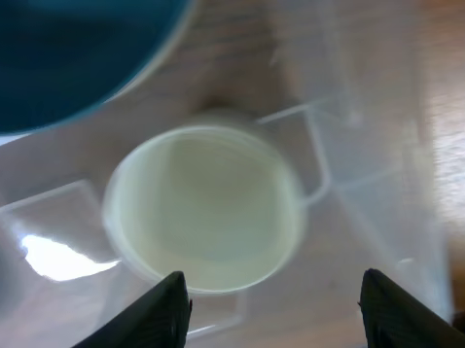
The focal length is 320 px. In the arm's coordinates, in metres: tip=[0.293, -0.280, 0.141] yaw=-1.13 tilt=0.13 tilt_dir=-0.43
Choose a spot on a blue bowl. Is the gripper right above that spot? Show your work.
Blue bowl: pixel (57, 52)
Going straight down, the gripper lands at: (257, 147)
Gap right in the image ≈ -0.107 m
Gap up in the image ≈ 0.066 m
Image right, in the arm's axes = (cos(yaw), sin(yaw)) = (cos(-1.13), sin(-1.13)) = (0.427, -0.904)
Image up, in the arm's axes = (-sin(yaw), cos(yaw)) = (0.904, 0.427)
Move = gap right × image right + gap up × image up = -0.107 × (0.427, -0.904) + 0.066 × (0.904, 0.427) = (0.014, 0.125) m
New position = tip + move = (0.293, -0.280) + (0.014, 0.125) = (0.307, -0.155) m
Distance to move = √(0.014² + 0.125²) = 0.126 m
Lined up (within 0.02 m)? 0.126 ≥ 0.02, so no
